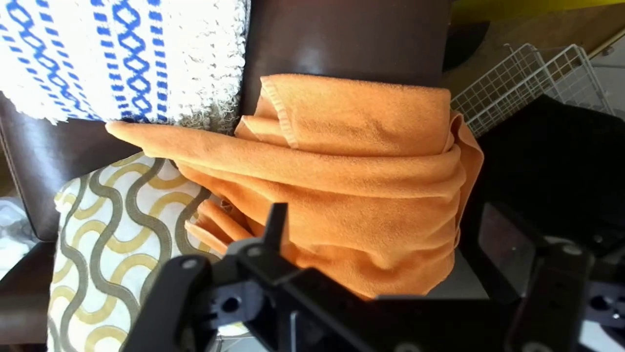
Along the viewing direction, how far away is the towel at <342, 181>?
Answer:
about 42.7 cm
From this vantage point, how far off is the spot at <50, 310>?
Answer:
about 64.7 cm
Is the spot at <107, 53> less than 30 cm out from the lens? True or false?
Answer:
false
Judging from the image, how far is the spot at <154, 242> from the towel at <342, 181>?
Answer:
about 36.1 cm
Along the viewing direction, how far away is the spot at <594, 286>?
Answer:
about 10.6 cm
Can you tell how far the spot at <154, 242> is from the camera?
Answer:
about 59.8 cm
